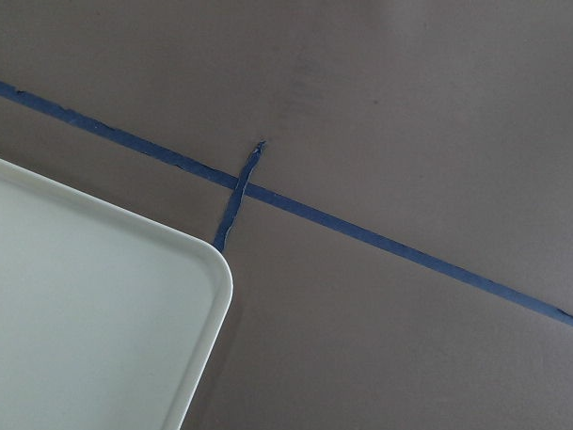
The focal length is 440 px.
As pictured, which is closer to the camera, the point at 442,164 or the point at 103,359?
the point at 103,359

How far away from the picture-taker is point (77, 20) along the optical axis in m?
0.322

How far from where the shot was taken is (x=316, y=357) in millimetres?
317

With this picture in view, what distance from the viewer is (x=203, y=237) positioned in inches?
12.35

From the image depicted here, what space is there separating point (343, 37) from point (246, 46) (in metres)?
0.084

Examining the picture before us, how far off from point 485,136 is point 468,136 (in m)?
0.018

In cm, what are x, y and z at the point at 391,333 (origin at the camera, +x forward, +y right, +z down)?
(33.2, 8.0, 9.1)

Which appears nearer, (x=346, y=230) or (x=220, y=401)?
(x=220, y=401)

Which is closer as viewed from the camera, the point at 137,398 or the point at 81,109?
the point at 137,398

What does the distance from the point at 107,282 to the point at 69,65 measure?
6.21 inches

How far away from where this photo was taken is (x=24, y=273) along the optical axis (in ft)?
0.926

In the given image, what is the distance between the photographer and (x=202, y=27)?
34.2 cm

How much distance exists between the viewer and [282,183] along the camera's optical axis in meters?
0.334

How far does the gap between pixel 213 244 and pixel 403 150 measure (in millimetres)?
173

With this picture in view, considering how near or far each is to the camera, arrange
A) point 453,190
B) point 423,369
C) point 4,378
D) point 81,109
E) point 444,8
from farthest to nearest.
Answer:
1. point 444,8
2. point 453,190
3. point 423,369
4. point 81,109
5. point 4,378

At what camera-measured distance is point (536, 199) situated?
0.382 metres

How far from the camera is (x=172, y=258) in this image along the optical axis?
0.303 meters

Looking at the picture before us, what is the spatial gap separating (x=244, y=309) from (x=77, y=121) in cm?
17.6

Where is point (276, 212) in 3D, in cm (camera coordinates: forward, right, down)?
(32.9, -0.8, -0.2)

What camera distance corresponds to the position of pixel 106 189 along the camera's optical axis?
0.305 metres

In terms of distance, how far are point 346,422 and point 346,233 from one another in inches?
5.40

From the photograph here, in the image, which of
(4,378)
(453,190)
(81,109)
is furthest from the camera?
(453,190)

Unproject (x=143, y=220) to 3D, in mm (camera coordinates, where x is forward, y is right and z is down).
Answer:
(297, -97, 4)
